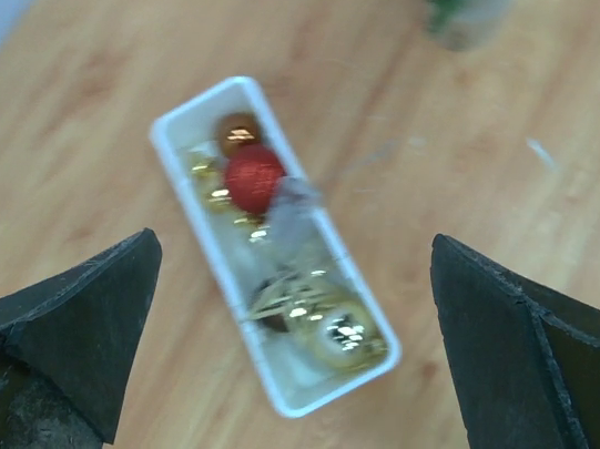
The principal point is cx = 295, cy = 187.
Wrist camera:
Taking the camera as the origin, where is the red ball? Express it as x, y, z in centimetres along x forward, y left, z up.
(38.5, 3.1, 1.2)
